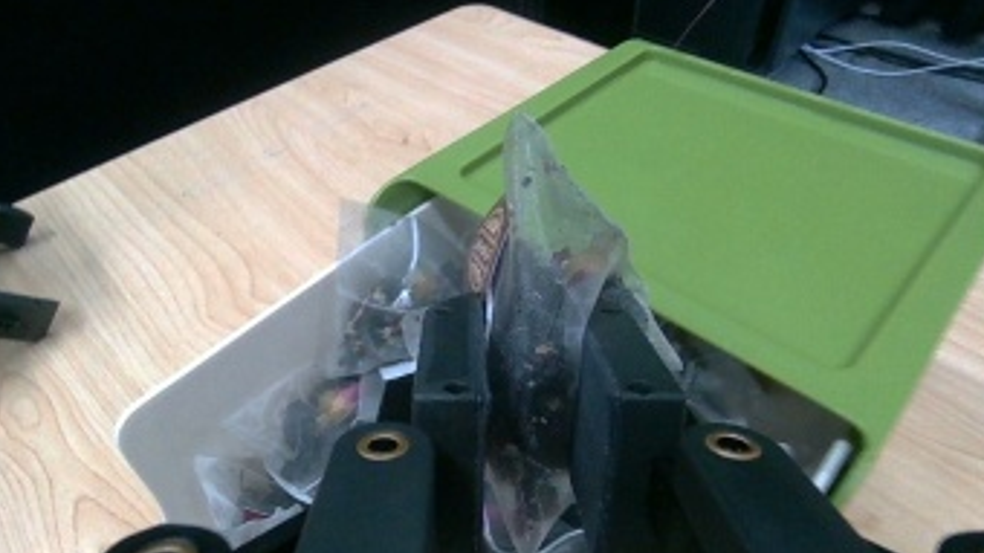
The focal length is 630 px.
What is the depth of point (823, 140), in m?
0.198
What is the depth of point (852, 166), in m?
0.187
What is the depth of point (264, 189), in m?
0.410
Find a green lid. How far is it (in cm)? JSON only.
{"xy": [811, 215], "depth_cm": 17.2}
